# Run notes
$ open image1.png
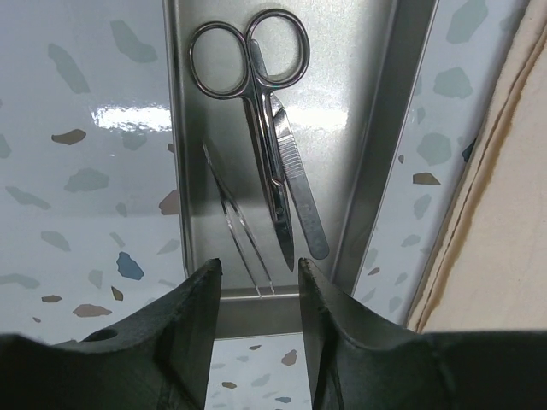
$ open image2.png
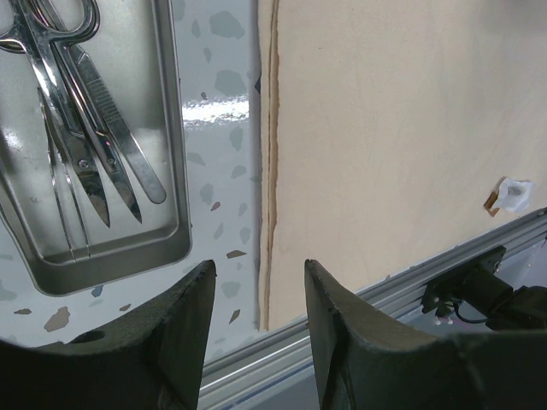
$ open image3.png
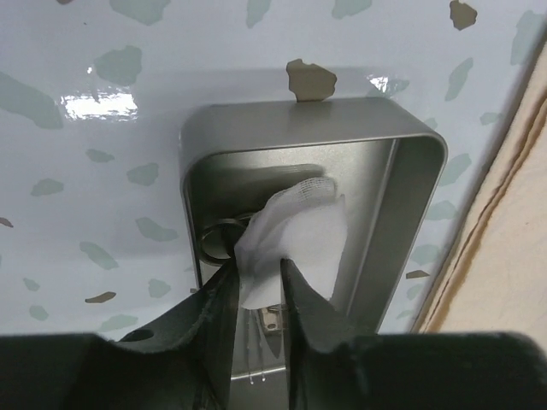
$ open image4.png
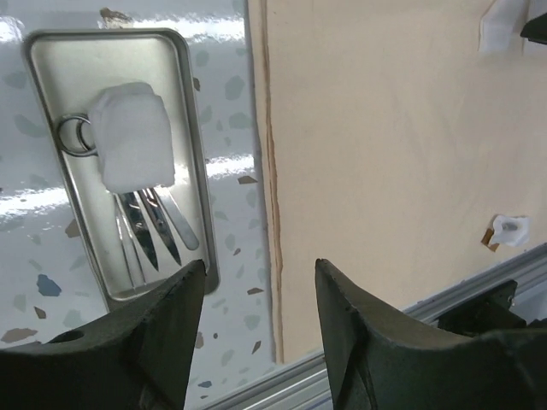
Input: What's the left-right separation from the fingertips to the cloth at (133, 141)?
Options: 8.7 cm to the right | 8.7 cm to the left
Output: 8.7 cm to the left
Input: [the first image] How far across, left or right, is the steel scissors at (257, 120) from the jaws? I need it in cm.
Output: 0.1 cm to the left.
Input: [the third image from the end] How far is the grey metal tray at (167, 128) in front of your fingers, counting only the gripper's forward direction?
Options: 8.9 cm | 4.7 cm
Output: 8.9 cm
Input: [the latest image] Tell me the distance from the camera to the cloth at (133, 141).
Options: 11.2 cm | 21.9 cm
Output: 21.9 cm
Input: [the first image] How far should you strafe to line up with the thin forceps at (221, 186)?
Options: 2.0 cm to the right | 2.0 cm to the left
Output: 2.0 cm to the left
